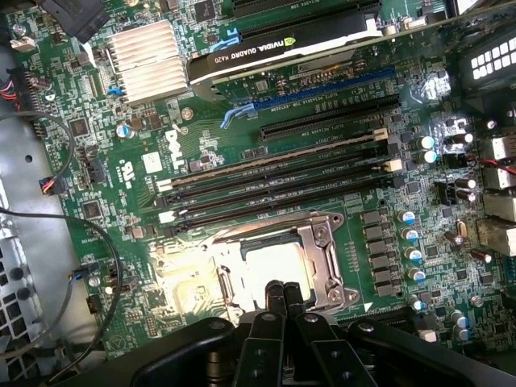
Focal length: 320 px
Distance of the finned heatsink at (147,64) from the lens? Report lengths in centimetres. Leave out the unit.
20.4
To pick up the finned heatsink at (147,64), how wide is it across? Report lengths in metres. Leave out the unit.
0.042
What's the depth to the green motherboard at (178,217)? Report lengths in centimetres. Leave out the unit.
21.5
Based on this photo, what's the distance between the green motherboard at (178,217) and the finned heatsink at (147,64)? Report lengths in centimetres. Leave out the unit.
10.2
